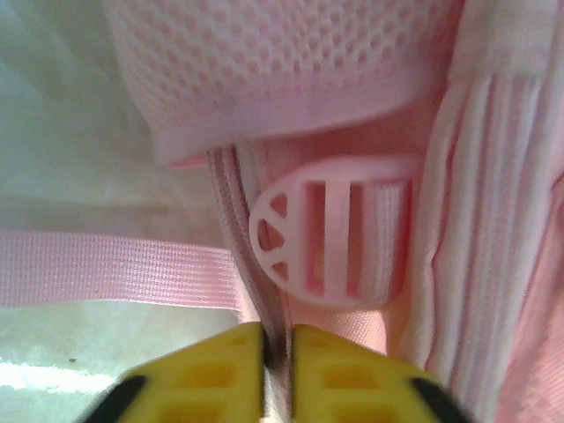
The TCP must translate sideways to align with the flat webbing strap at (115,269), by 6.3 cm left.
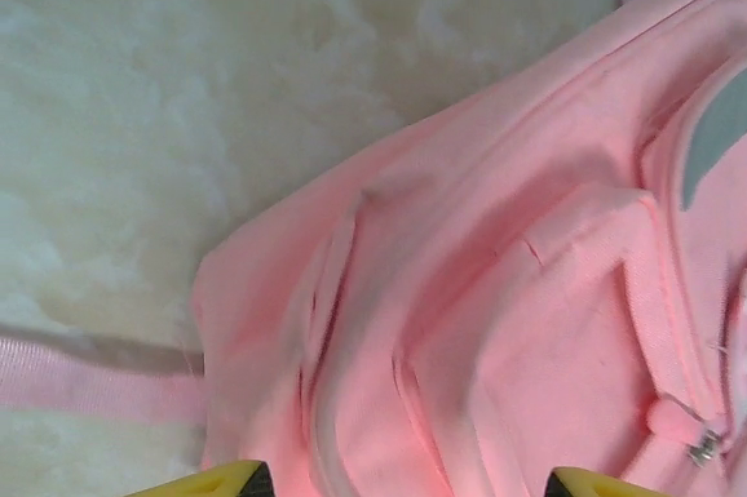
The TCP must translate sideways to align with the strap at (79,385), by 13.0 cm left.
